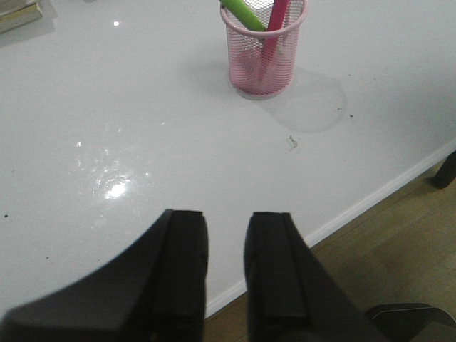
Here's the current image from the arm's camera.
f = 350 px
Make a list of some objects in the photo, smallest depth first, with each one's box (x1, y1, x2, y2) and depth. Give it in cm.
red pen: [262, 0, 290, 59]; 37.2 cm
pink mesh pen holder: [220, 0, 308, 98]; 37.4 cm

